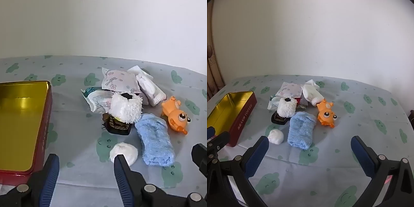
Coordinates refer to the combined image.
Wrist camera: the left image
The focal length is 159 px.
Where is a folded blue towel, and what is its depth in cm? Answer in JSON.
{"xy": [155, 141], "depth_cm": 26.7}
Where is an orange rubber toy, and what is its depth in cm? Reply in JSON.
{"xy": [178, 118], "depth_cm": 29.3}
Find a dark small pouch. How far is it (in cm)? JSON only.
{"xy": [117, 127], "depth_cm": 29.3}
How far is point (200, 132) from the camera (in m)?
0.315
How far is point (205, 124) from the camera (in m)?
0.335
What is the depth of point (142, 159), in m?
0.271
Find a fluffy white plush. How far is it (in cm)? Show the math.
Location: (126, 109)
Endpoints: (110, 103), (141, 111)
Size in the image = √((141 − 110)² + (111 − 103)²) = 32 px
True size ≈ 6.3 cm
Depth = focal length × true size ÷ size in the image = 159 × 6.3 ÷ 32 = 31.3 cm
